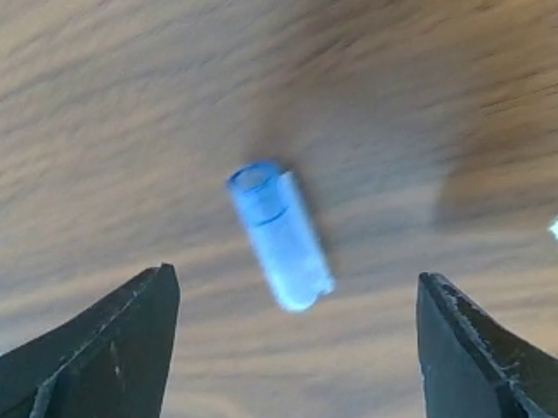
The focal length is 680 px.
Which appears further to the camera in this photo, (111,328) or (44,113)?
(44,113)

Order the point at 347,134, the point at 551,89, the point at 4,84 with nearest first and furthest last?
1. the point at 551,89
2. the point at 347,134
3. the point at 4,84

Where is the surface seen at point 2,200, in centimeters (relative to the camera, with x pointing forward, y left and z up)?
(20.8, 8.2, 0.3)

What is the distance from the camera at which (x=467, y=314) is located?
0.111 m

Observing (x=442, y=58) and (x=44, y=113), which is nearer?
(x=442, y=58)

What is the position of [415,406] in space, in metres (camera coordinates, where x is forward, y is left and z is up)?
(0.211, -0.043, -0.061)

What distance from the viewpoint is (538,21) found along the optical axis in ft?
0.390

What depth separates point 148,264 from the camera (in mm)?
206

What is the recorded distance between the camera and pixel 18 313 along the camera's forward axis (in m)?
0.251

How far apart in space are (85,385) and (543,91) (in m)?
0.096

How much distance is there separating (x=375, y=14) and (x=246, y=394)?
0.498 feet

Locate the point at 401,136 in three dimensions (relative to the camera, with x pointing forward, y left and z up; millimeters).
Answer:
(146, -27, 16)

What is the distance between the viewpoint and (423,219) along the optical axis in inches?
6.27

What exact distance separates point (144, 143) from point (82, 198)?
3.4 centimetres

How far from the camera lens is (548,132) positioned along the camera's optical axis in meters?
0.133

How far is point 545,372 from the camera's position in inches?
3.44

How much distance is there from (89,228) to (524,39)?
0.135m

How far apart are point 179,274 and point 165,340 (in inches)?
2.64

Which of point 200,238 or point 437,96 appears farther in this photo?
point 200,238

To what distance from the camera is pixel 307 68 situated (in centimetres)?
14.2

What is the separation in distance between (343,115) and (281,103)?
0.014 m

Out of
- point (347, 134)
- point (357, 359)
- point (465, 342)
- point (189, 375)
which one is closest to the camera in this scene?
point (465, 342)

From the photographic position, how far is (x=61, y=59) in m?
0.163
